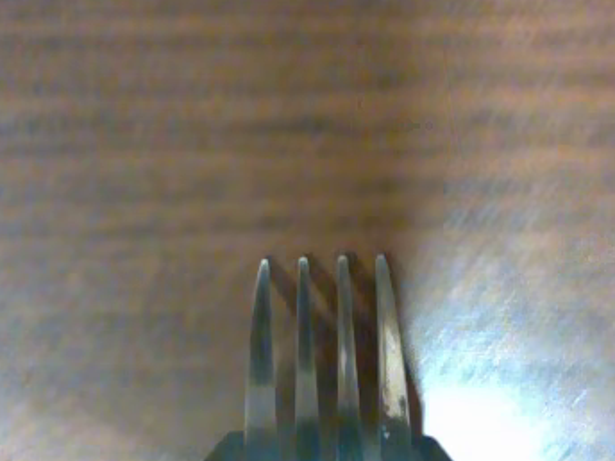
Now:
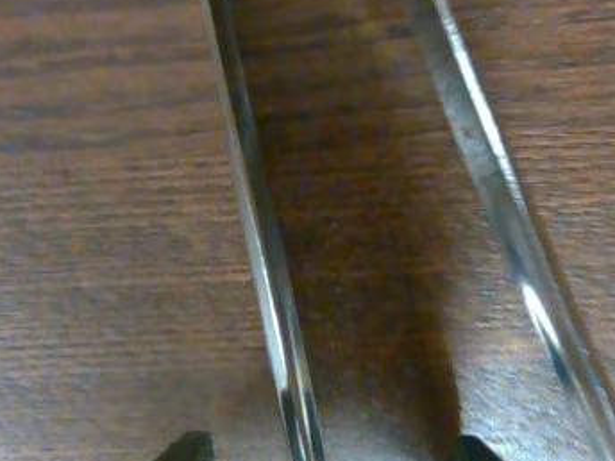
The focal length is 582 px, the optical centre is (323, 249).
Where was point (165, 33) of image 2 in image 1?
out of view
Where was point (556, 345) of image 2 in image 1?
out of view
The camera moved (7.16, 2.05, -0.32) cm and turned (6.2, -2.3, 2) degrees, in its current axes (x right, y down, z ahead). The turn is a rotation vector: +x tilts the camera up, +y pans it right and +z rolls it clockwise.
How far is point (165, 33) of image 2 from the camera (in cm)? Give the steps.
Same point in image 1: out of view, so can't triangulate
Depth ≈ 8.8 cm
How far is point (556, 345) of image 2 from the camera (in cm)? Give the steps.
Same point in image 1: out of view, so can't triangulate
Depth ≈ 9.6 cm
